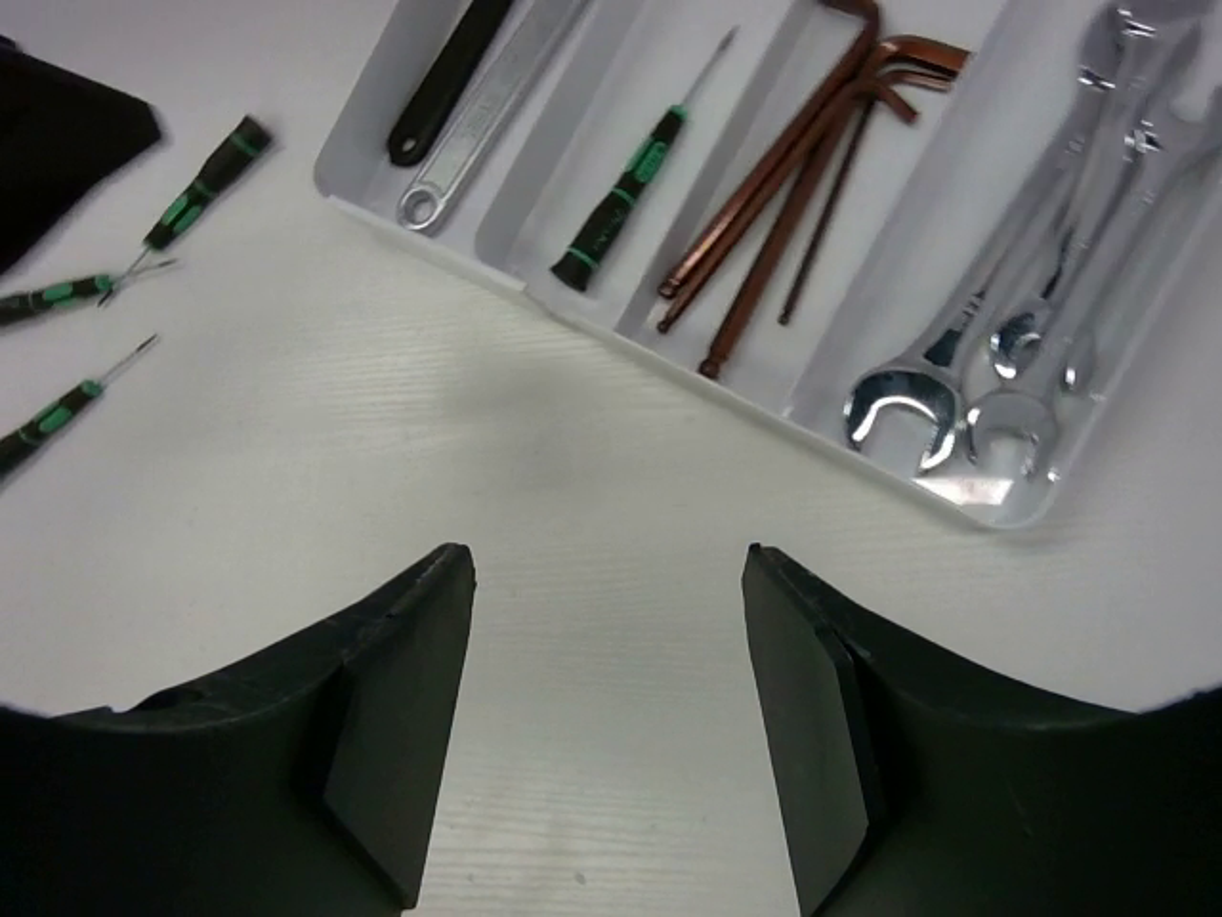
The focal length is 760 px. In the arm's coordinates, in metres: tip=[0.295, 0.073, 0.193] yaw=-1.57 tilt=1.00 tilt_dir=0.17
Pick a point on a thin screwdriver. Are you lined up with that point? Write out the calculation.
Thin screwdriver: at (579, 266)
Going straight down, the gripper lands at: (718, 554)
Error right in the image ≈ -0.059 m
Error up in the image ≈ 0.133 m
Image right, in the arm's axes = (cos(yaw), sin(yaw)) = (cos(-1.57), sin(-1.57)) = (0.001, -1.000)
Image up, in the arm's axes = (-sin(yaw), cos(yaw)) = (1.000, 0.001)
Move = error right × image right + error up × image up = -0.059 × (0.001, -1.000) + 0.133 × (1.000, 0.001) = (0.133, 0.059) m
New position = tip + move = (0.295, 0.073) + (0.133, 0.059) = (0.428, 0.132) m
Distance to move = √(0.133² + 0.059²) = 0.145 m
Lined up (within 0.02 m)? 0.145 ≥ 0.02, so no
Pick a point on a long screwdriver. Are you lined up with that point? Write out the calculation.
Long screwdriver: at (249, 142)
Going straight down, the gripper lands at: (718, 554)
Error right in the image ≈ -0.253 m
Error up in the image ≈ 0.227 m
Image right, in the arm's axes = (cos(yaw), sin(yaw)) = (cos(-1.57), sin(-1.57)) = (0.001, -1.000)
Image up, in the arm's axes = (-sin(yaw), cos(yaw)) = (1.000, 0.001)
Move = error right × image right + error up × image up = -0.253 × (0.001, -1.000) + 0.227 × (1.000, 0.001) = (0.227, 0.253) m
New position = tip + move = (0.295, 0.073) + (0.227, 0.253) = (0.522, 0.326) m
Distance to move = √(0.227² + 0.253²) = 0.340 m
Lined up (within 0.02 m)? 0.340 ≥ 0.02, so no
